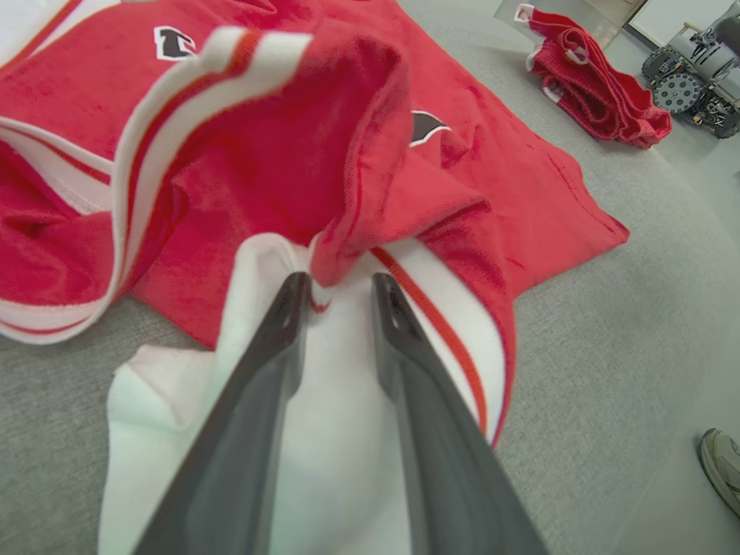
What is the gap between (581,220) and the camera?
0.269m

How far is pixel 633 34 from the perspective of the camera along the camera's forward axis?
340.0 centimetres

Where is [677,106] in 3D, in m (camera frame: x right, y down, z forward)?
(1.700, -0.946, 2.168)

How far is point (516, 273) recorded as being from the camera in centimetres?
20.2

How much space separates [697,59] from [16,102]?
270.2 centimetres

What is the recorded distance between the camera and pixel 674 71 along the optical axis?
213.9 cm

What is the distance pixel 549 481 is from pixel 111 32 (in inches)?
10.06

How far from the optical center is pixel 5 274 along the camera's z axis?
0.324 ft

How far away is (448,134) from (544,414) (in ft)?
0.483

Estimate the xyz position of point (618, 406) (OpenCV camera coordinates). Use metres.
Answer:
(0.127, 0.066, 0.207)

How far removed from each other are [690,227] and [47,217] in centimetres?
49.1

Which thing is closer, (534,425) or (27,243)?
(27,243)

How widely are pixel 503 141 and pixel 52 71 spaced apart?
9.98 inches

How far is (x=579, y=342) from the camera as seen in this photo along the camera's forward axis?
214 millimetres

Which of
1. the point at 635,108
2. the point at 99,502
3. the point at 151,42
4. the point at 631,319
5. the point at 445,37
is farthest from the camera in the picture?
the point at 445,37

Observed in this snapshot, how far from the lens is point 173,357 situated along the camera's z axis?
110 millimetres

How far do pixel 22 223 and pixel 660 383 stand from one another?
1.042ft

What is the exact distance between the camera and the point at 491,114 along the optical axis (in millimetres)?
277

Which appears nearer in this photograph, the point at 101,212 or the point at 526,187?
the point at 101,212

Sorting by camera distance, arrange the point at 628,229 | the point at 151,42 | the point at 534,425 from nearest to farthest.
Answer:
1. the point at 151,42
2. the point at 534,425
3. the point at 628,229

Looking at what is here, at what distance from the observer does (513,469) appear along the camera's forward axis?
157mm

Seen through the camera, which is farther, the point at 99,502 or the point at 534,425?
the point at 534,425

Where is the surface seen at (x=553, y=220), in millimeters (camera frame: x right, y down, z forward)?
(116, -36, 251)
